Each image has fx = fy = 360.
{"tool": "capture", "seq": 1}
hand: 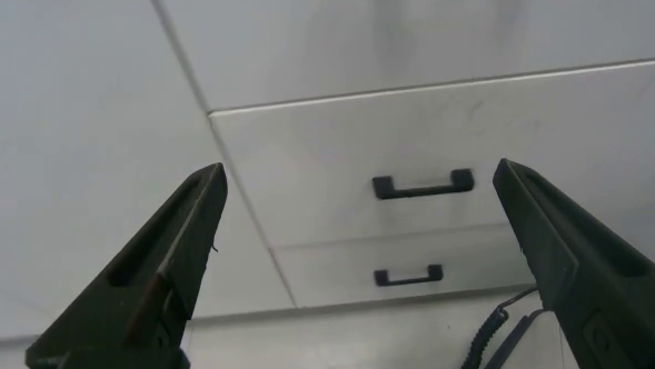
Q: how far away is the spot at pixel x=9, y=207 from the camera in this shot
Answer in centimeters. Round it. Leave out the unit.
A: 35
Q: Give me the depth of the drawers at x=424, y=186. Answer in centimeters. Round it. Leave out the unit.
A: 38
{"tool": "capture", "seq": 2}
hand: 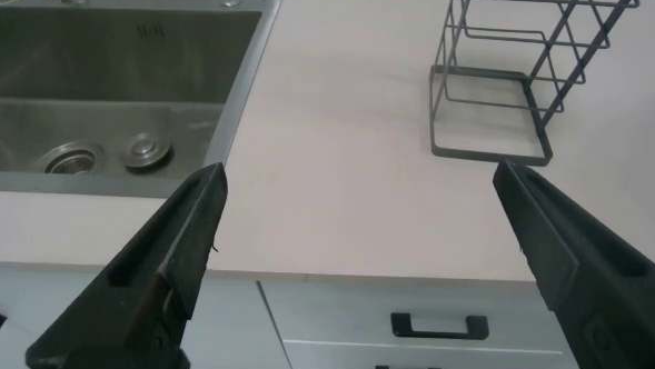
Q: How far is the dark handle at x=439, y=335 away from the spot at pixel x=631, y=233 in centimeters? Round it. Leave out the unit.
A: 21
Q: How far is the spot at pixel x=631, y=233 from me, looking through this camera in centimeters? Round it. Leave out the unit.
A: 30
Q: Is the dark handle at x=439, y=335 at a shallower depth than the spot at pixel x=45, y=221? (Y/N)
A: N
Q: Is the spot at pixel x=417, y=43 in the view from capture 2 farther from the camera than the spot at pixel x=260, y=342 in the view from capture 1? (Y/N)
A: N
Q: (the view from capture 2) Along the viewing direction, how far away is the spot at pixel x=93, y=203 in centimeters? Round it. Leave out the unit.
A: 33
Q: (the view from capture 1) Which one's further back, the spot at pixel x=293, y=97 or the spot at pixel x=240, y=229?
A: spot at pixel x=240, y=229
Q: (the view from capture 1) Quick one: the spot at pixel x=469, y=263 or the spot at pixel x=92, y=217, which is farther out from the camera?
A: spot at pixel x=469, y=263
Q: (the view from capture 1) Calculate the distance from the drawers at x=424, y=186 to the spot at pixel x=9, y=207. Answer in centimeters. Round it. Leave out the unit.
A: 42
